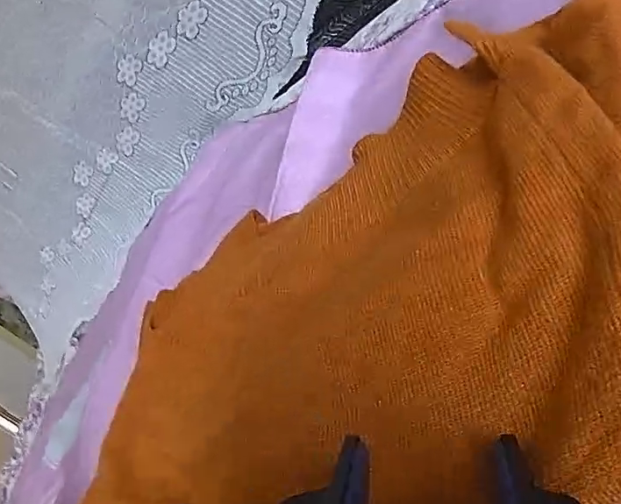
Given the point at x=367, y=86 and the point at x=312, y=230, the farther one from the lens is the point at x=367, y=86.
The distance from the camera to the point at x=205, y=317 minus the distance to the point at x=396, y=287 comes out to 5.1 inches.
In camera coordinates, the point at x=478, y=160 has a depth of 6.9 inches.
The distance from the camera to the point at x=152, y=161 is 30.0 inches.
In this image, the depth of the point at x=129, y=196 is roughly 32.1 inches.
